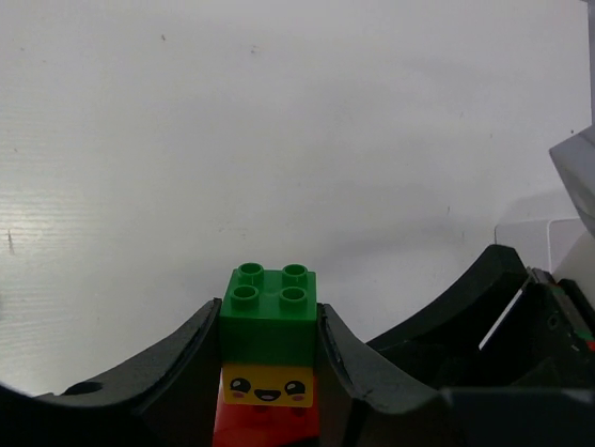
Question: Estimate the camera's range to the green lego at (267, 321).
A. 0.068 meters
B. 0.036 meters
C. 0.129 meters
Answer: C

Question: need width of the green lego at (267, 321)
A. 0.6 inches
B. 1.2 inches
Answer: B

